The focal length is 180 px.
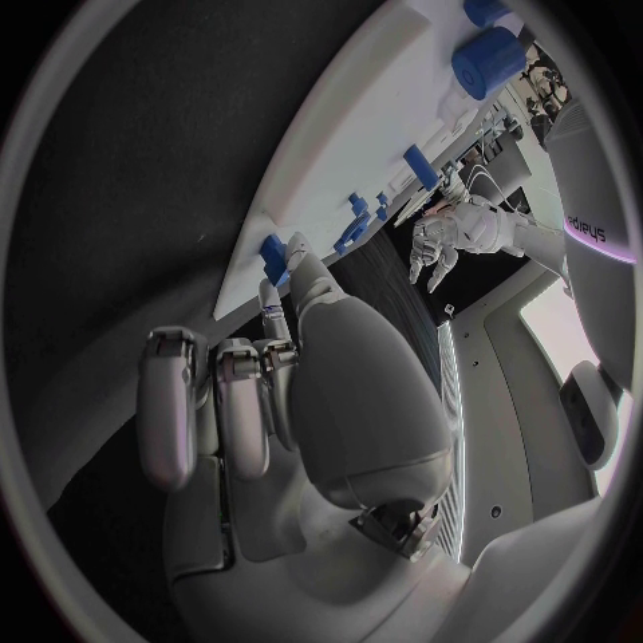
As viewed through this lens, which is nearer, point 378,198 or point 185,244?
point 185,244

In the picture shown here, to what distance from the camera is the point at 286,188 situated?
82 mm

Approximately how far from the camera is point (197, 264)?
0.095 meters

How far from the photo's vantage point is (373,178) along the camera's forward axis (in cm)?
14.4

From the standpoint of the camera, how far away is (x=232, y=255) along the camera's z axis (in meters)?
0.115

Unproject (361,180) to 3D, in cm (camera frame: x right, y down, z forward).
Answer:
(3.6, -9.2, 12.7)

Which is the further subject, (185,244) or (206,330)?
(206,330)

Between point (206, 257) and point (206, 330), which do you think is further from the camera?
point (206, 330)

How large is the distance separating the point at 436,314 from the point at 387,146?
3.481 m

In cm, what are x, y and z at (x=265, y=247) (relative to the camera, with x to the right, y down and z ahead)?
(-3.7, -4.4, 12.6)

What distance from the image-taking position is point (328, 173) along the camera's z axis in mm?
87

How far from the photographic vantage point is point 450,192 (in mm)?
1219

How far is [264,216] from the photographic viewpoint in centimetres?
10.2

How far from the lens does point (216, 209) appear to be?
7.6 centimetres

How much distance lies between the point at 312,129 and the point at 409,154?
123 mm

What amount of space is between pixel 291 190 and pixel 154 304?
3.83 inches

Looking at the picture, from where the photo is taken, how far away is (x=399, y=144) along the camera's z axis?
0.107 meters

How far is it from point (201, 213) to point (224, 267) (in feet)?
0.180

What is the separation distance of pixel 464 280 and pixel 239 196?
11.586 feet

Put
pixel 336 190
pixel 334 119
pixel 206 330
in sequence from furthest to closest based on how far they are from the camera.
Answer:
pixel 206 330
pixel 336 190
pixel 334 119

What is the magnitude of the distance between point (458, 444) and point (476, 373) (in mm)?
819

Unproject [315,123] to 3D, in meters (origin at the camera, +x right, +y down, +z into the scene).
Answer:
(0.000, -0.069, 0.061)

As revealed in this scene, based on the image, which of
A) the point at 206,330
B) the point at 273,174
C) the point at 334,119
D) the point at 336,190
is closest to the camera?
the point at 334,119
